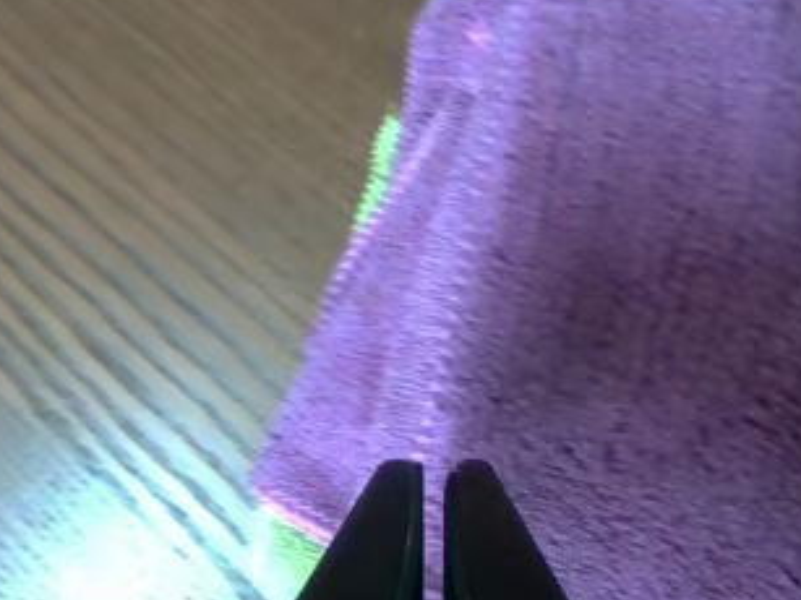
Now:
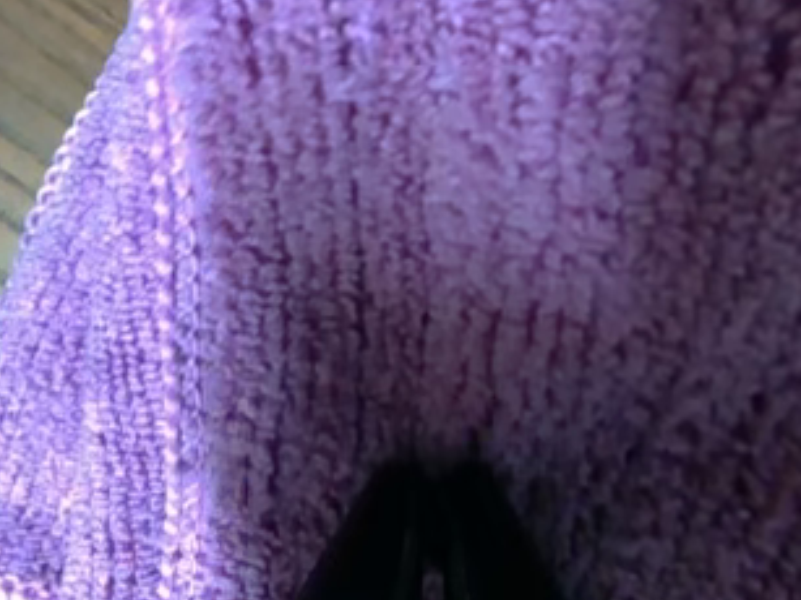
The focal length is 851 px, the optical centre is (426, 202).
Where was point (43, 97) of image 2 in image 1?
[264, 214]
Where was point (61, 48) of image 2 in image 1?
[280, 181]
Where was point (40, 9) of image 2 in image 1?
[269, 155]
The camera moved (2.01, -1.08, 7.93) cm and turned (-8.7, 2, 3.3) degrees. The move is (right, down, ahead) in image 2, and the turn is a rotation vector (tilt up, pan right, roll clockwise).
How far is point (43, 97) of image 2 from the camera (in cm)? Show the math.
In image 1: (264, 214)
Lens distortion: small
Without the rotation = (264, 214) rotated by (8.7, -2, -3.3) degrees = (229, 94)
Parallax in x = 229 - 43 = 186 px
Pixels from centre = 229 - 426 = -197 px
Depth = (focal length * move right - pixels from centre * move ahead) / parallax = (851 * 2.01 - (-197) * 7.93) / 186 = (1710.51 - (-1562.21)) / 186 = 3272.72 / 186 = 17.6 cm
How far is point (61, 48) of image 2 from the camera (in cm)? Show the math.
In image 1: (280, 181)
Lens distortion: small
Without the rotation = (280, 181) rotated by (8.7, -2, -3.3) degrees = (242, 59)
Parallax in x = 242 - 61 = 181 px
Pixels from centre = 242 - 426 = -184 px
Depth = (focal length * move right - pixels from centre * move ahead) / parallax = (851 * 2.01 - (-184) * 7.93) / 181 = (1710.51 - (-1459.12)) / 181 = 3169.63 / 181 = 17.5 cm
